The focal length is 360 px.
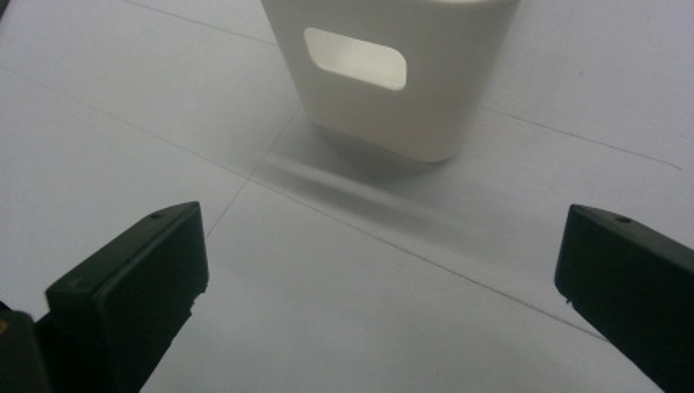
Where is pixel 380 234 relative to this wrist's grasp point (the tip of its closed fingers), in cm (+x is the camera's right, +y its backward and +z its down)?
(0.7, -5.5, 1.2)

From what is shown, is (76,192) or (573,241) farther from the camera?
(76,192)

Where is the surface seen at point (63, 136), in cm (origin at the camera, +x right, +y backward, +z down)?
(-17.6, -21.9, -3.7)

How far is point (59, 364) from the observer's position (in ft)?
0.182

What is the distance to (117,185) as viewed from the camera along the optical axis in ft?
0.648

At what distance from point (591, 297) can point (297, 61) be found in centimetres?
12.9

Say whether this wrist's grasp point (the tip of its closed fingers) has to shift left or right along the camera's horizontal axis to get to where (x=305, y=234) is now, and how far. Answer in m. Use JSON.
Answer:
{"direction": "left", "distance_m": 0.029}

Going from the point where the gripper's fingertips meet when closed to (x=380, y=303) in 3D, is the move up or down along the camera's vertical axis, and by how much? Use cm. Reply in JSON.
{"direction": "down", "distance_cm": 4.0}

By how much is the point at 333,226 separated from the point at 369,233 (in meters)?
0.018

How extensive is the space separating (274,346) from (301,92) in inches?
4.52

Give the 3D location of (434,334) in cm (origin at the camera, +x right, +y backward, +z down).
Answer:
(3.6, -14.6, 5.7)

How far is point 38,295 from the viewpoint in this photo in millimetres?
173

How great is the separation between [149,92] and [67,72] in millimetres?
72

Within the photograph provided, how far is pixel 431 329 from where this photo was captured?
14.7cm

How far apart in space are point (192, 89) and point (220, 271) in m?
0.124

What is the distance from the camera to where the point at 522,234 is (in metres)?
0.161

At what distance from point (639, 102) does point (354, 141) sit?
0.152 meters

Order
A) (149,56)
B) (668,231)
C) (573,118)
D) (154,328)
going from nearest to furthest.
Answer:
(154,328) < (668,231) < (573,118) < (149,56)

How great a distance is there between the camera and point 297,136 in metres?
0.199

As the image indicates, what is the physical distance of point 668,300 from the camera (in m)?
0.065

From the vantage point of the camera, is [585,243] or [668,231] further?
[668,231]

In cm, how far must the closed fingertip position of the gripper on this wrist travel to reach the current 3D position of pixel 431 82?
5.2

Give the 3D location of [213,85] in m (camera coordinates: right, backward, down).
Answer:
(-0.084, -0.225, -0.070)

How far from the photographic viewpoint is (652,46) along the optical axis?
20.2 centimetres

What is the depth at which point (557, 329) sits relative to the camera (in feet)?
0.465

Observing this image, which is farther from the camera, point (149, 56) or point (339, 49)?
point (149, 56)

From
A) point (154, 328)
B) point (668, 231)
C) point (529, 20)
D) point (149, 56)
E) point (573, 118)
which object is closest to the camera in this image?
point (154, 328)
